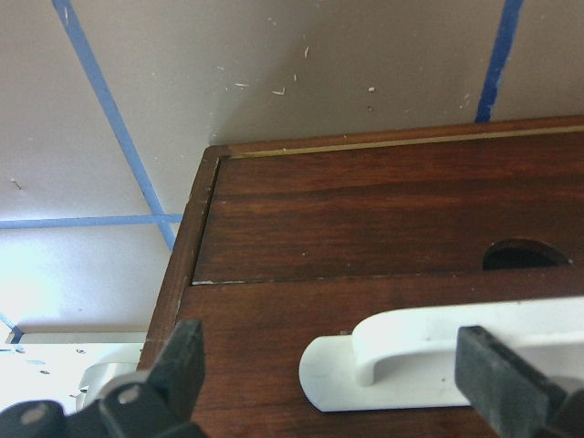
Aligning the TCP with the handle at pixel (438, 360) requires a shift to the right.
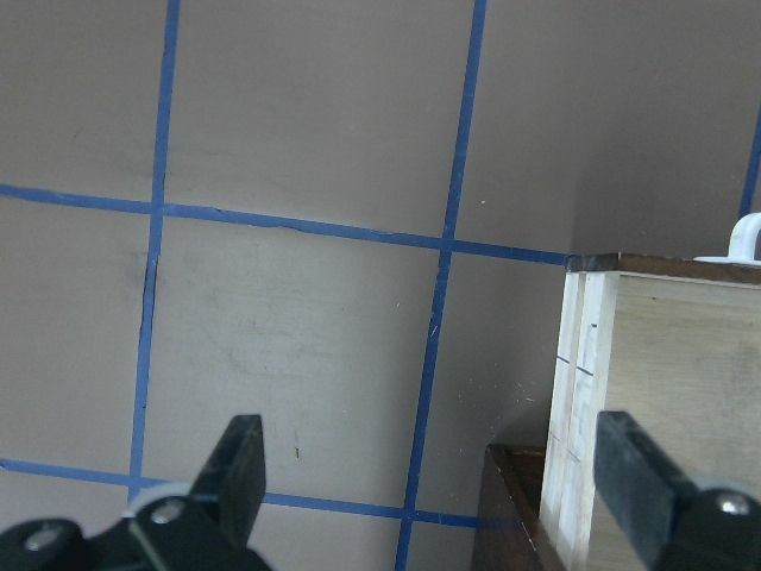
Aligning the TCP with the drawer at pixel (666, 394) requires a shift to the right.
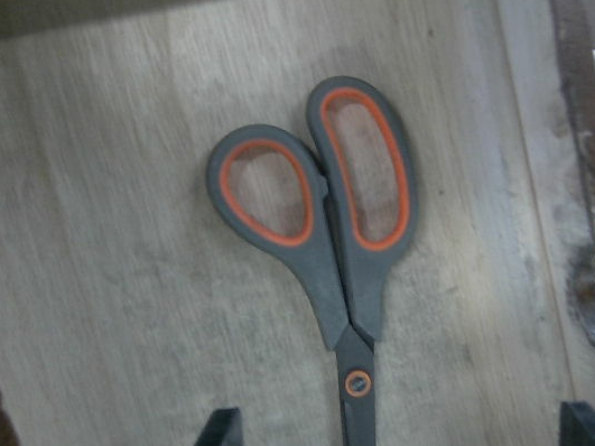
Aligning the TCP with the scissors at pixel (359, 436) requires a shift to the left.
